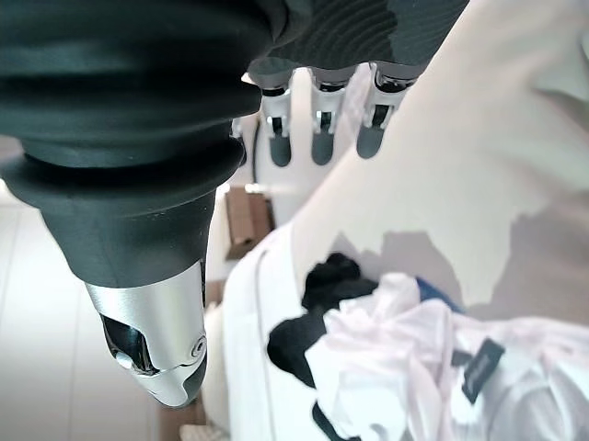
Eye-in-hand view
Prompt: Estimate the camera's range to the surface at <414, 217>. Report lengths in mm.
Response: approximately 374 millimetres

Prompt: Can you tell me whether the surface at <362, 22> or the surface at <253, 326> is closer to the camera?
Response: the surface at <362, 22>

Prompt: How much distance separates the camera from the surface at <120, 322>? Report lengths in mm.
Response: approximately 65 millimetres

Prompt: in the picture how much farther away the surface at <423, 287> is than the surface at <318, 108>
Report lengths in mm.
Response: approximately 188 millimetres

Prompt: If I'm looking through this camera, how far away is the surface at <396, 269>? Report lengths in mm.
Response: approximately 387 millimetres

